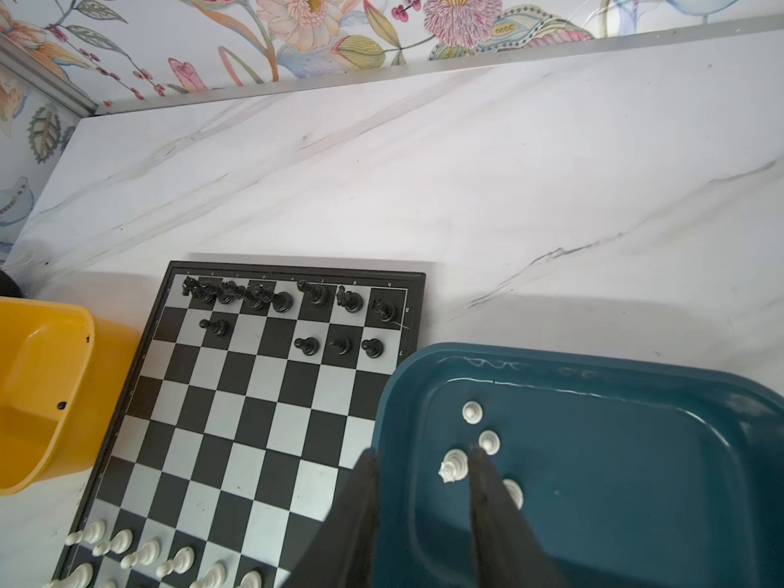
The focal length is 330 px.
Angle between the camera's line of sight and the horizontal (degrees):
63
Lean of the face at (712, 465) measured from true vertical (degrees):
87
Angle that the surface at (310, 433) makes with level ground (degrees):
1
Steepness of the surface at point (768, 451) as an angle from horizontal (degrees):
87
